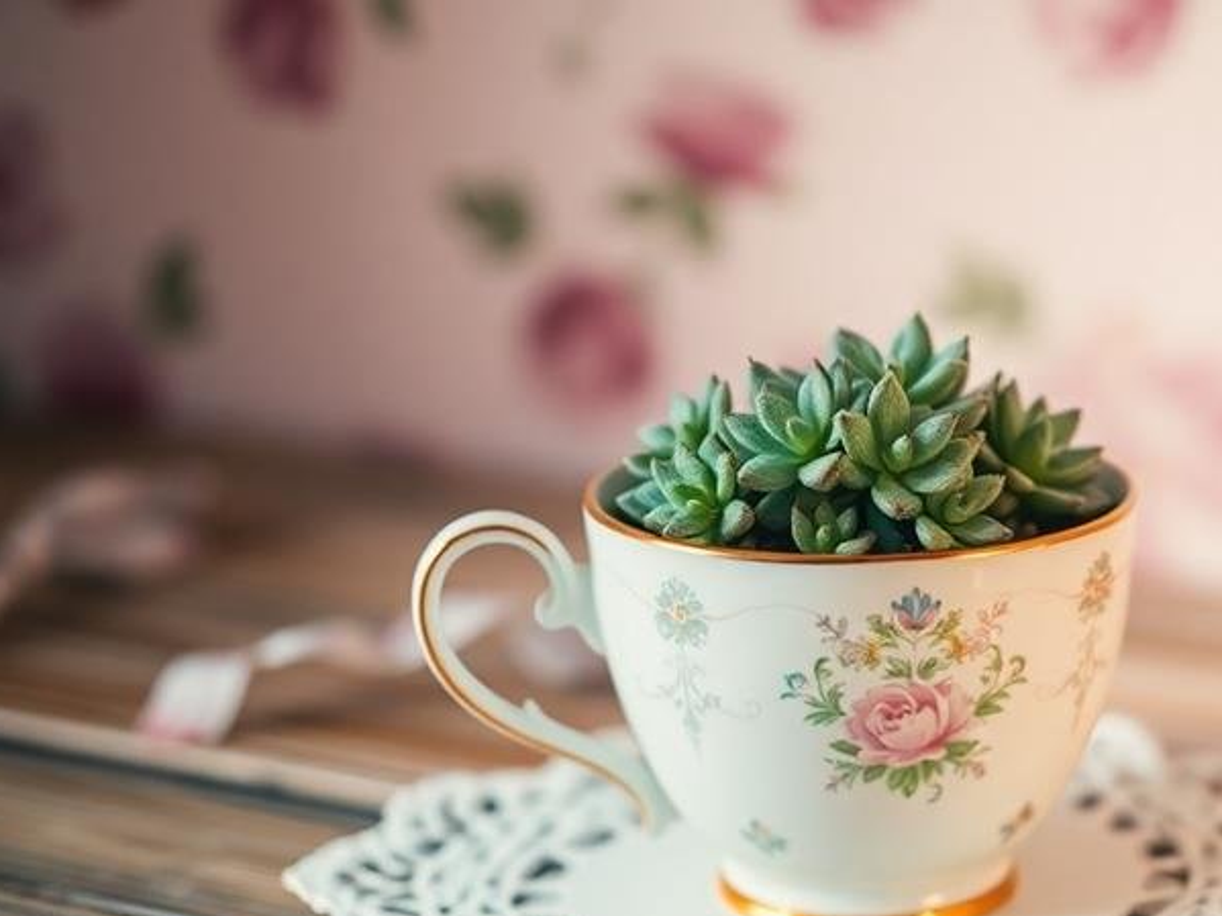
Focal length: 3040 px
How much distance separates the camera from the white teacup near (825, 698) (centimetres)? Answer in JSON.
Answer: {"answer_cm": 47.6}
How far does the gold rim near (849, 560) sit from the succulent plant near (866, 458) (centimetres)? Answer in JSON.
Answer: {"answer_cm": 1.7}
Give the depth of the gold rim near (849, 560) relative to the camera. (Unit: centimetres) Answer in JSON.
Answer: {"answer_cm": 46.8}
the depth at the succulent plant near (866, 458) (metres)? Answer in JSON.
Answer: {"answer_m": 0.474}
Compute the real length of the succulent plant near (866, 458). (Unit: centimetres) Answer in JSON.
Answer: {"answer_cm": 7.4}
